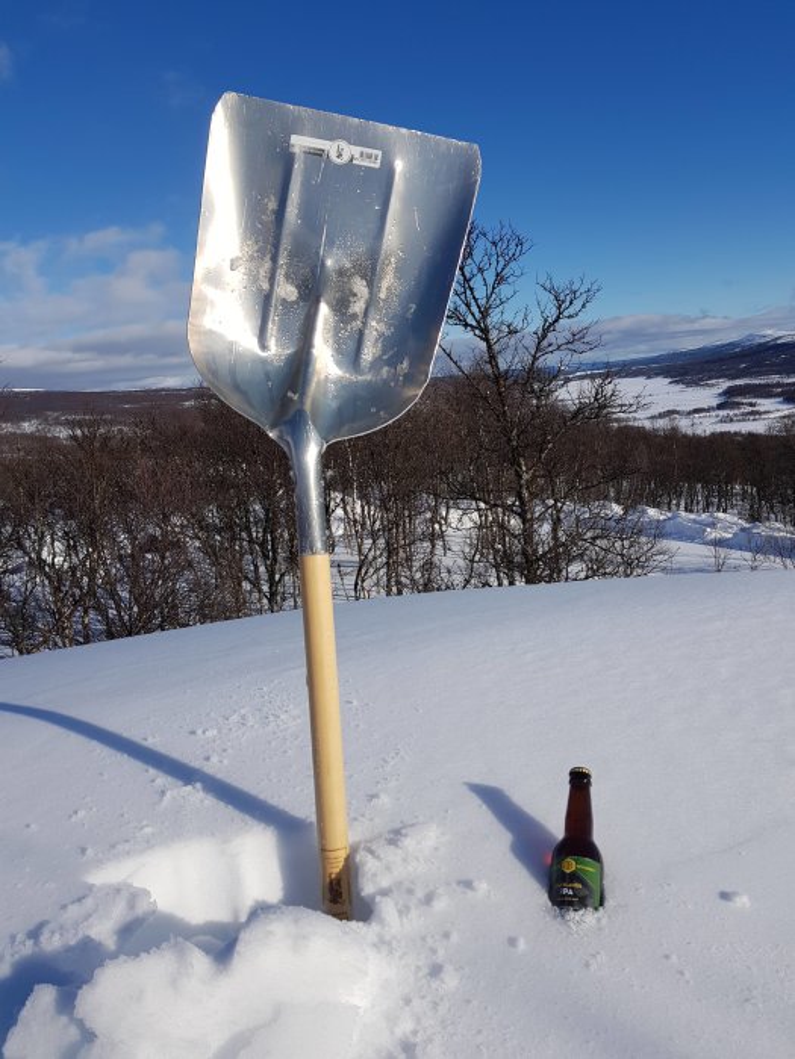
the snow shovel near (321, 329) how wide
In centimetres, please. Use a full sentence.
Measured across, the snow shovel near (321, 329) comes to 39.5 cm.

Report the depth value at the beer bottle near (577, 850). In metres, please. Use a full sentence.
From where the picture was taken, the beer bottle near (577, 850) is about 1.357 m away.

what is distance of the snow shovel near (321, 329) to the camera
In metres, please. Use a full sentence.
Along the camera's viewing axis, the snow shovel near (321, 329) is 1.427 m out.

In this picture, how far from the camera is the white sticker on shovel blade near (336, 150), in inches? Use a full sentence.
The white sticker on shovel blade near (336, 150) has a depth from the camera of 54.4 in.

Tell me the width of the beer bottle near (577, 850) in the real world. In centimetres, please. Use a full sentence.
The width of the beer bottle near (577, 850) is 6.8 cm.

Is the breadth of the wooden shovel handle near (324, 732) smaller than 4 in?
yes

